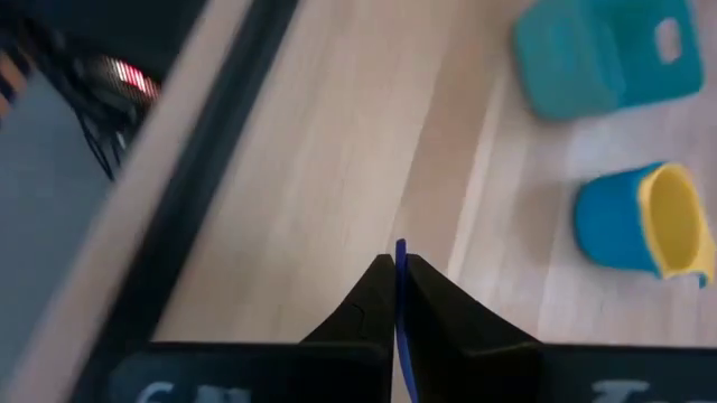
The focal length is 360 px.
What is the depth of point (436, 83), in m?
0.238
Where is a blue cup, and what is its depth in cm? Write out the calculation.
Position in the image: (611, 218)
Edges: (644, 167), (644, 271)
Apparent span = 271 − 167 = 104 px
Real span ≈ 7.5 cm
Depth = focal length × real span / apparent span = 360 × 7.5 / 104 = 26.0 cm
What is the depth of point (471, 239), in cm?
24.1
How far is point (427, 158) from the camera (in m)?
0.229
